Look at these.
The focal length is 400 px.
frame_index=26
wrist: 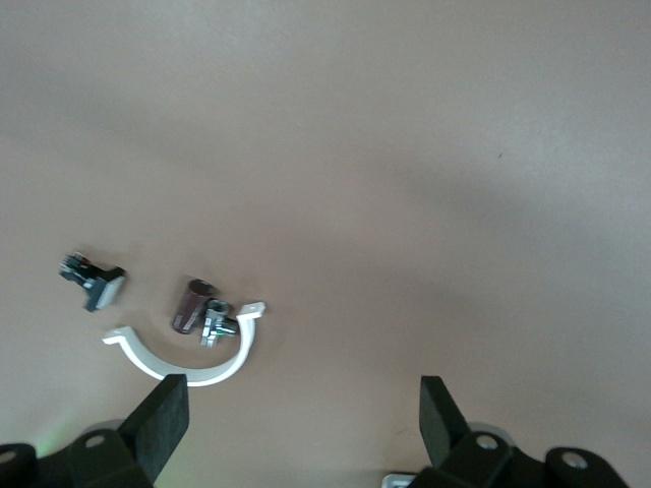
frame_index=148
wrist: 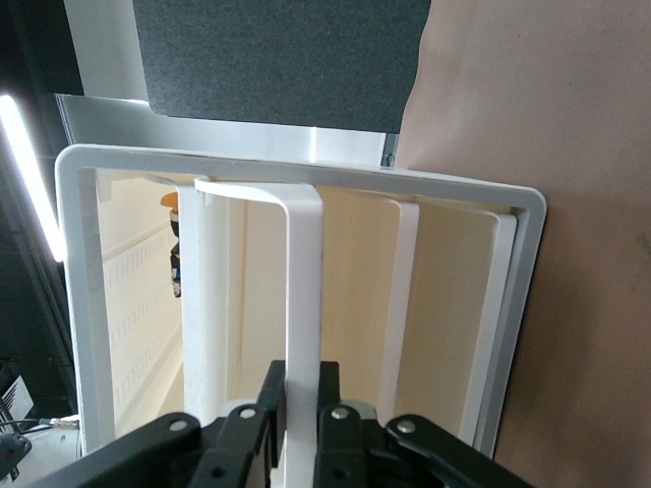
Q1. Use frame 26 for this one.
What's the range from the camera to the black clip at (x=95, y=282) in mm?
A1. Approximately 437 mm.

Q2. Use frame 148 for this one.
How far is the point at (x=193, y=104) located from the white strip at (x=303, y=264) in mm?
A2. Approximately 2888 mm.

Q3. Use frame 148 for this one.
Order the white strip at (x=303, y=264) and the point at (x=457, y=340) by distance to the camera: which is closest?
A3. The white strip at (x=303, y=264).

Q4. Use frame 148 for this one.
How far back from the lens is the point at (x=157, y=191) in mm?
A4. Approximately 312 mm.

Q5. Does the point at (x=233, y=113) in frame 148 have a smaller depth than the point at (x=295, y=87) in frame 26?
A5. No.

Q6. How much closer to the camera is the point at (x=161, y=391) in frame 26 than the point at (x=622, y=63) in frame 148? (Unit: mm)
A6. 62 mm.

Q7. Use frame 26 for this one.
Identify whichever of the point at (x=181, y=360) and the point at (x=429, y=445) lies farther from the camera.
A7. The point at (x=181, y=360).

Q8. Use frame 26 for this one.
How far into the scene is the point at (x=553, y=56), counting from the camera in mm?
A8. Approximately 358 mm.

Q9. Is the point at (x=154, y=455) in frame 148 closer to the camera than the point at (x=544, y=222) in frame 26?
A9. Yes.

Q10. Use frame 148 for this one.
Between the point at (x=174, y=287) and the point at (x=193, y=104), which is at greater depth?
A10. The point at (x=193, y=104).

